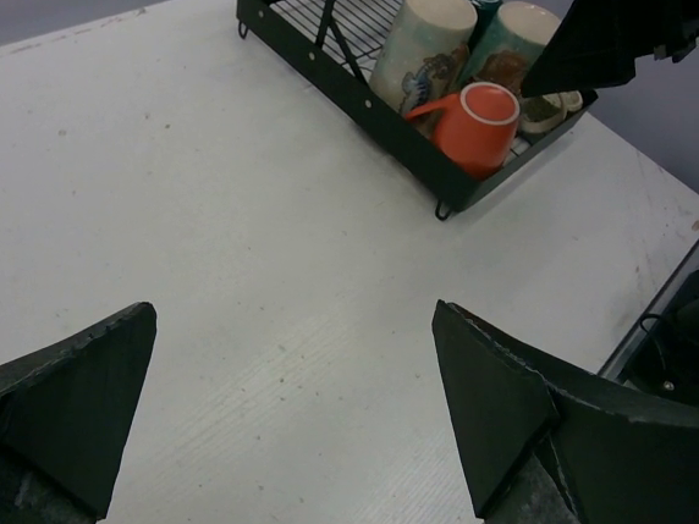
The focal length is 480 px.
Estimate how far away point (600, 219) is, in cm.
58.5
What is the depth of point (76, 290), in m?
0.411
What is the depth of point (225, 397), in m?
0.388
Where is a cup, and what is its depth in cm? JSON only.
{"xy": [423, 58], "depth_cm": 46.6}
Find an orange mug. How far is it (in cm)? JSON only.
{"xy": [474, 131], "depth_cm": 44.9}
